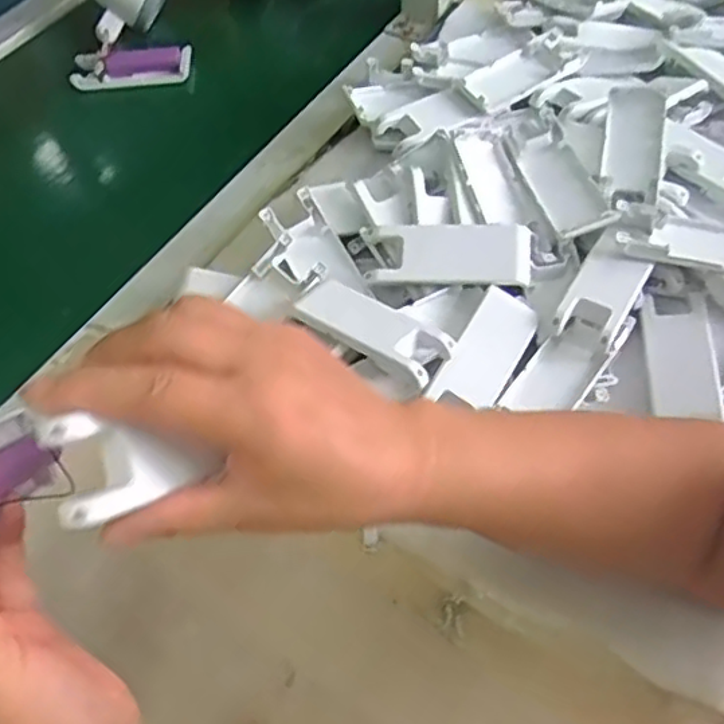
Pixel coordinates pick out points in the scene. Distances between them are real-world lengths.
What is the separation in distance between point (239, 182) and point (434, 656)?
38.6 cm

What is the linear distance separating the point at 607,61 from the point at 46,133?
80.4 centimetres

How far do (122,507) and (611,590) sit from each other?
0.834 ft

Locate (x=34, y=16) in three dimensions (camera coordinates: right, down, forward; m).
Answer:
(-0.319, -0.334, 0.739)

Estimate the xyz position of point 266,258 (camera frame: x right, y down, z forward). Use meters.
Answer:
(-0.062, -0.066, 0.488)

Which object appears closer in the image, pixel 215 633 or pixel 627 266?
pixel 215 633

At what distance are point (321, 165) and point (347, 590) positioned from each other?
0.333 meters

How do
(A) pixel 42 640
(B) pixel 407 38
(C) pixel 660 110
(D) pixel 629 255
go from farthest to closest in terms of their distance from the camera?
(B) pixel 407 38 > (C) pixel 660 110 > (D) pixel 629 255 > (A) pixel 42 640

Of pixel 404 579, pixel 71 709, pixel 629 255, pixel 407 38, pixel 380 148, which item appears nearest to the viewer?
pixel 71 709

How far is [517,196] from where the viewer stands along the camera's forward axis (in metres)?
0.523

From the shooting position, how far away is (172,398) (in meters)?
0.252

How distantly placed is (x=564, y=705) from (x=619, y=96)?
40.9cm

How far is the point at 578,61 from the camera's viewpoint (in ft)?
1.945

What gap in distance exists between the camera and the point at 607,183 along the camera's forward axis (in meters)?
0.525

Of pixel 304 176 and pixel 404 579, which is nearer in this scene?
pixel 404 579

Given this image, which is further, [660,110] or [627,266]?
[660,110]

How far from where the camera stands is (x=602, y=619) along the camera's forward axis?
0.387 m

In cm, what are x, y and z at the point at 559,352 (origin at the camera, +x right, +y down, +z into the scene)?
(12.1, -0.5, 47.3)

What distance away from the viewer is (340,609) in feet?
1.309

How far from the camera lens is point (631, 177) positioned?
51.8 centimetres

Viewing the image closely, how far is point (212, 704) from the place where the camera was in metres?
0.371

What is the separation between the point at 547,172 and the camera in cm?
51.6

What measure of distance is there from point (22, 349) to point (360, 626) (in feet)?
2.612
